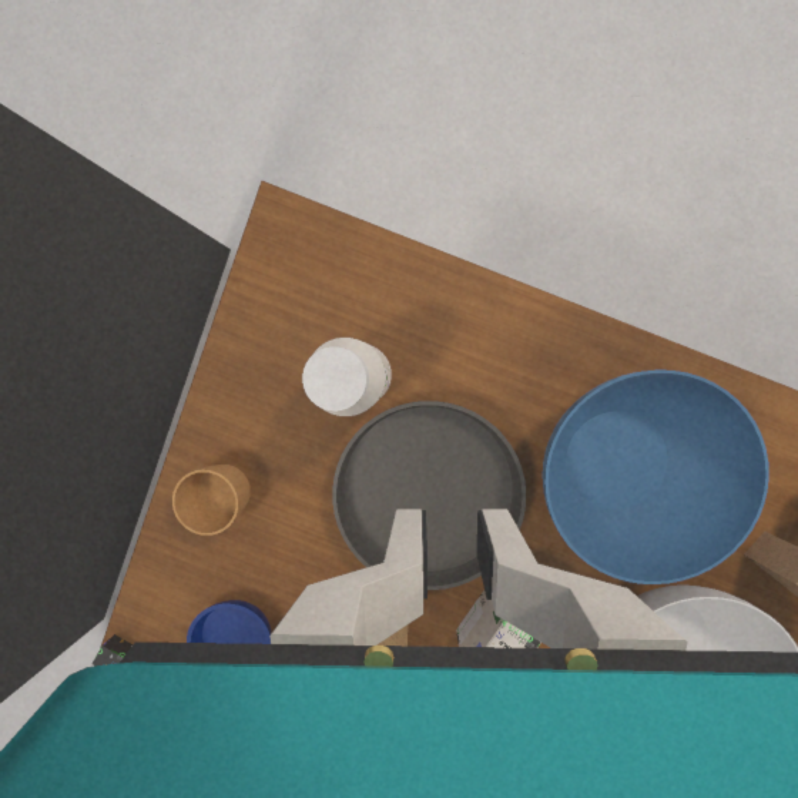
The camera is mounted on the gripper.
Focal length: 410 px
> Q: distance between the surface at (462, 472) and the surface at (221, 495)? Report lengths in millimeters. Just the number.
174
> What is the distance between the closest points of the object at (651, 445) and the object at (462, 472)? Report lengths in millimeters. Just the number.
13
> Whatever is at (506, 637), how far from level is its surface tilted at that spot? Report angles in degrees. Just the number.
0
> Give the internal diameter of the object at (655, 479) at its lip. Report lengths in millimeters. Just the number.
123
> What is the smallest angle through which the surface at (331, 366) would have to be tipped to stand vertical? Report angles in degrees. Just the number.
90
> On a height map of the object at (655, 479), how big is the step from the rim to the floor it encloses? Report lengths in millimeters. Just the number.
47
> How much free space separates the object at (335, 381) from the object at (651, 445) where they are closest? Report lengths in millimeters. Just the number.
102
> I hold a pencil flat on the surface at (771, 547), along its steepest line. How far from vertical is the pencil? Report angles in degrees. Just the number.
0
